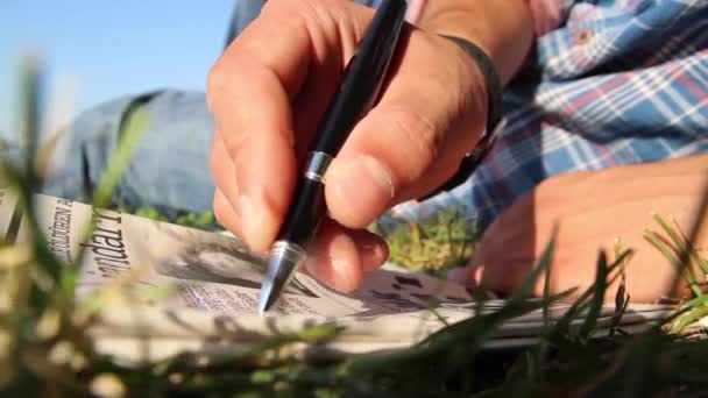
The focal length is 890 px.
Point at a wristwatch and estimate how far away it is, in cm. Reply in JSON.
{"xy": [490, 116], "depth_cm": 40.8}
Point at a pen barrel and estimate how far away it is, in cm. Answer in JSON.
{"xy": [304, 213], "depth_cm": 30.3}
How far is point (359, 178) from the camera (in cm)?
30.1
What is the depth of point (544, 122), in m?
0.563
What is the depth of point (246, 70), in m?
0.337
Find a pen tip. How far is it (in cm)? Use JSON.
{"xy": [280, 272], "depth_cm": 28.5}
